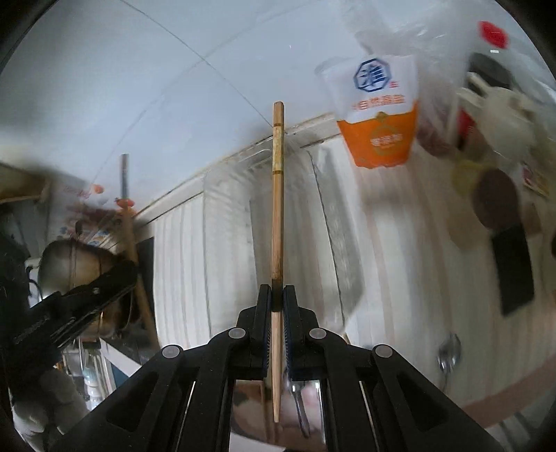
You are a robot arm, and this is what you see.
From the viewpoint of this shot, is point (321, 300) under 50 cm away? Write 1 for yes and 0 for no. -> 1
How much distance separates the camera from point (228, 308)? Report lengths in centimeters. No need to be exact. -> The camera is 38 cm from point (228, 308).
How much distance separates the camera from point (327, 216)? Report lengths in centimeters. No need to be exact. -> Its depth is about 32 cm.
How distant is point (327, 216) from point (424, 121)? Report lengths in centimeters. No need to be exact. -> Roughly 21 cm.
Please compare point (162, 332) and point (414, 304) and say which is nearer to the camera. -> Point (414, 304) is closest.
